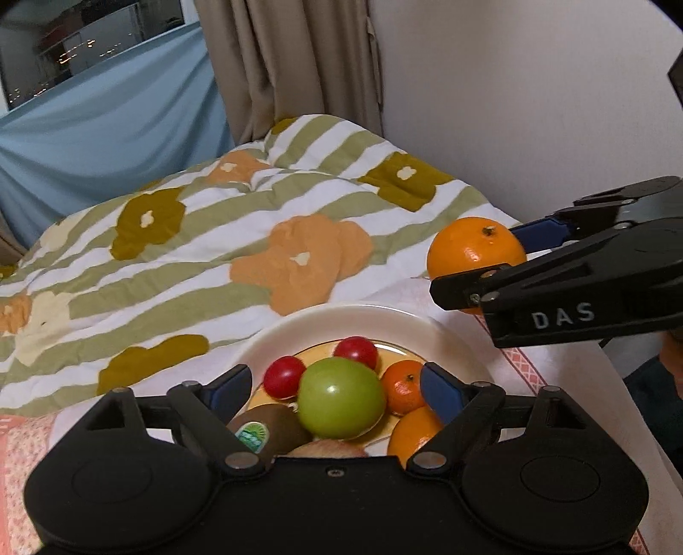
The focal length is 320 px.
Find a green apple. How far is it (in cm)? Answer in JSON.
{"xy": [342, 399], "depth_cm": 17.8}
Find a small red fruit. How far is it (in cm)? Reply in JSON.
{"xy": [359, 349], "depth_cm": 22.3}
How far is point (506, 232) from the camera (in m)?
0.160
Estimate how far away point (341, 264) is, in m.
0.590
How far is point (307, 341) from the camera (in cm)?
24.9
